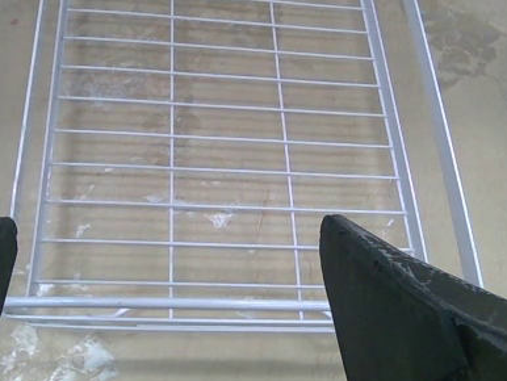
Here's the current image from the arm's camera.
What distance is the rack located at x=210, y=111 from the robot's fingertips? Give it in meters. The rack located at x=210, y=111 is located 0.292 metres from the end effector's fingertips.
